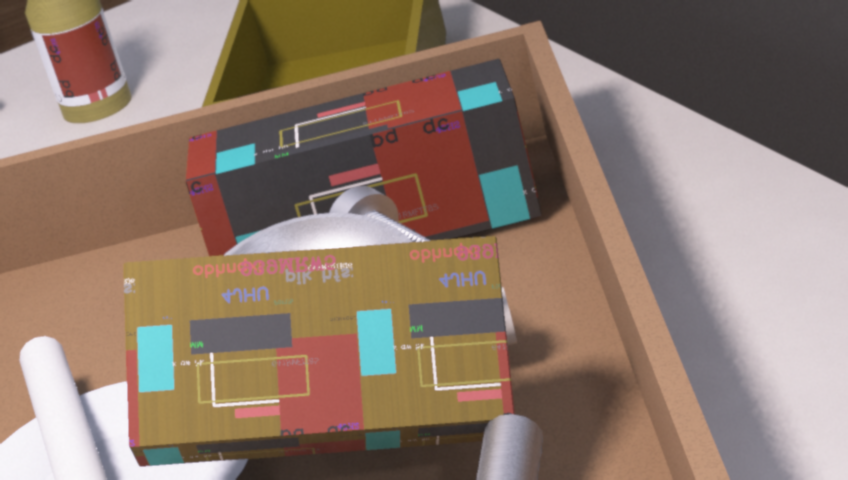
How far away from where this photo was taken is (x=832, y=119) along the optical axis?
1223 millimetres

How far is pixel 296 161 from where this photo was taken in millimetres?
1095

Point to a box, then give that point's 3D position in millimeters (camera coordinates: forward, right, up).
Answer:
[381,144], at (1095, -24, 55)

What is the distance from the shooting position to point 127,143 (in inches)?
47.01

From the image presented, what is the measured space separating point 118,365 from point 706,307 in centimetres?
33.6

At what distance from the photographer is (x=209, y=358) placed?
881mm

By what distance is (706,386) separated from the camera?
954 millimetres

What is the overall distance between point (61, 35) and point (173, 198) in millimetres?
226

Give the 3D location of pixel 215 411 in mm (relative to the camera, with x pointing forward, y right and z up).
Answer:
(872, -95, -78)

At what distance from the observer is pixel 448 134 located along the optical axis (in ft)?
3.60

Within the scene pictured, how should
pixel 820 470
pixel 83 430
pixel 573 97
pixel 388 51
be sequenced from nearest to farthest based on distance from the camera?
pixel 820 470 → pixel 83 430 → pixel 573 97 → pixel 388 51

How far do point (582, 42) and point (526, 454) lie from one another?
0.69 metres

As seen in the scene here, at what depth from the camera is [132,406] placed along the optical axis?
0.87 metres

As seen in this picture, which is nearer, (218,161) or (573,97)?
(218,161)

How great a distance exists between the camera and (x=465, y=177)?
3.634 feet

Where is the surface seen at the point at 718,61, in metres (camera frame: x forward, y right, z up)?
(1.320, 0.203, 0.123)

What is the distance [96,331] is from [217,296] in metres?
0.26

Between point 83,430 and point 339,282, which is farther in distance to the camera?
point 83,430
